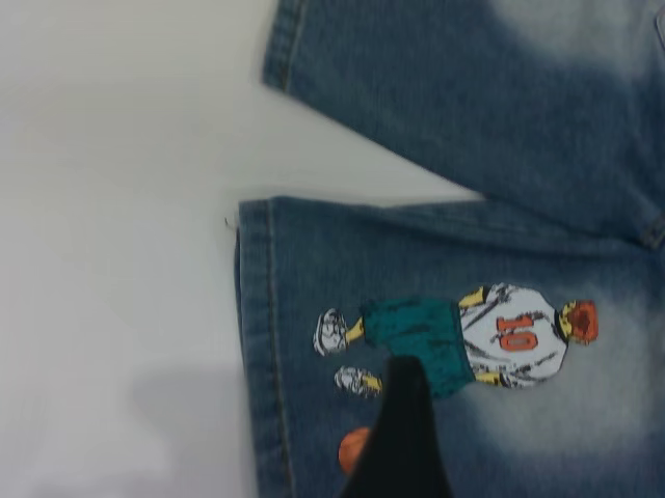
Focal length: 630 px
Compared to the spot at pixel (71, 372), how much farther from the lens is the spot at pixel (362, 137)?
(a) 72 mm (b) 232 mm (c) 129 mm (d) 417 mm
a
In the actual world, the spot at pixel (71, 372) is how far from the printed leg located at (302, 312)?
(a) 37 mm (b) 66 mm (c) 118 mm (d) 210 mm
c
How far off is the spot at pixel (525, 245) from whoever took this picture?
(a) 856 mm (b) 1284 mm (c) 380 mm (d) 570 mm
c
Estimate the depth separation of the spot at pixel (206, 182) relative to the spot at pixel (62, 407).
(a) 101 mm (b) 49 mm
b
